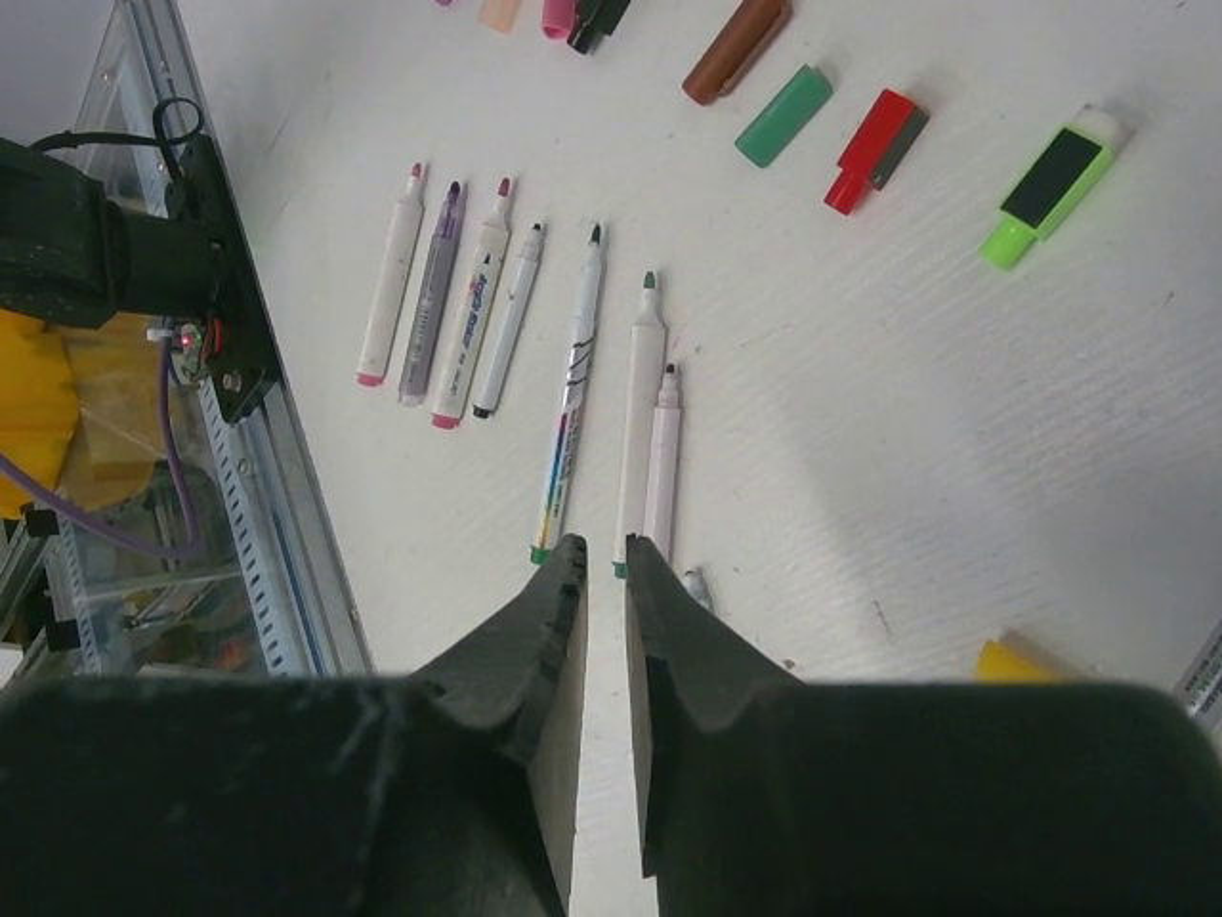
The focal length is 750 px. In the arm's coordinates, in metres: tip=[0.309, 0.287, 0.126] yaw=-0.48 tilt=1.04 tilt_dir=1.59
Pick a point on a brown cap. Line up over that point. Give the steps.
Brown cap: at (732, 48)
Where the gripper would land: (826, 514)
Gap right in the picture ≈ -0.027 m
Gap up in the picture ≈ 0.149 m
Picture right, in the arm's axes = (cos(yaw), sin(yaw)) = (cos(-0.48), sin(-0.48)) = (0.887, -0.462)
Picture up, in the arm's axes = (-sin(yaw), cos(yaw)) = (0.462, 0.887)
Move = gap right × picture right + gap up × picture up = -0.027 × (0.887, -0.462) + 0.149 × (0.462, 0.887) = (0.045, 0.145) m
Target = tip + move = (0.309, 0.287) + (0.045, 0.145) = (0.354, 0.432) m
Length of the move = √(0.045² + 0.145²) = 0.152 m
Lined up to begin with (within 0.02 m)? 0.152 ≥ 0.02, so no
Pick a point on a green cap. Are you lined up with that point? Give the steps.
Green cap: at (1012, 237)
Where the gripper would land: (826, 514)
Gap right in the picture ≈ 0.055 m
Gap up in the picture ≈ 0.075 m
Picture right, in the arm's axes = (cos(yaw), sin(yaw)) = (cos(-0.48), sin(-0.48)) = (0.887, -0.462)
Picture up, in the arm's axes = (-sin(yaw), cos(yaw)) = (0.462, 0.887)
Move = gap right × picture right + gap up × picture up = 0.055 × (0.887, -0.462) + 0.075 × (0.462, 0.887) = (0.083, 0.041) m
Target = tip + move = (0.309, 0.287) + (0.083, 0.041) = (0.392, 0.328) m
Length of the move = √(0.083² + 0.041²) = 0.093 m
Lined up (within 0.02 m)? 0.093 ≥ 0.02, so no
